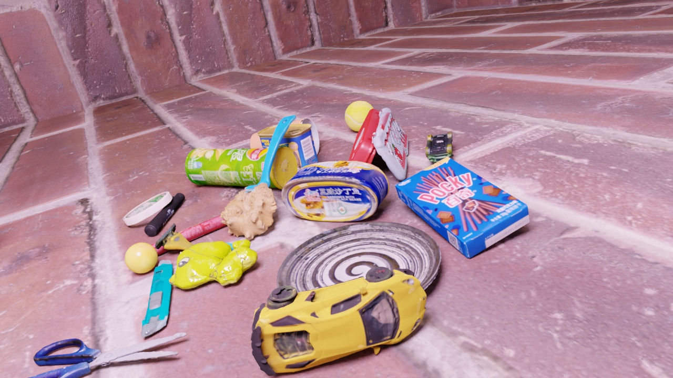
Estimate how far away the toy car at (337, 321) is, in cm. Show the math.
Edge pixels: (250, 337), (426, 302)
Real size across the view ≈ 15.2 cm
Apparent size = √((426 - 250)² + (337 - 302)²) = 179 px
Focal length ≈ 480 px
Depth = focal length · real size / apparent size = 480 · 15.2 / 179 = 40.8 cm
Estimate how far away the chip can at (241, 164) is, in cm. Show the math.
Edge pixels: (185, 170), (298, 166)
Real size across the view ≈ 20.2 cm
Apparent size = √((298 - 185)² + (170 - 166)²) = 113 px
Depth = focal length · real size / apparent size = 480 · 20.2 / 113 = 85.8 cm
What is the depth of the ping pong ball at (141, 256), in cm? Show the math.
Edge pixels: (124, 258), (157, 258)
Real size across the view ≈ 4.4 cm
Apparent size = 157 - 124 = 33 px
Depth = focal length · real size / apparent size = 480 · 4.4 / 33 = 64.0 cm
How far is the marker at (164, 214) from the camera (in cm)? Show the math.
Edge pixels: (184, 195), (147, 235)
Real size across the view ≈ 8.9 cm
Apparent size = √((184 - 147)² + (235 - 195)²) = 54 px
Depth = focal length · real size / apparent size = 480 · 8.9 / 54 = 79.1 cm
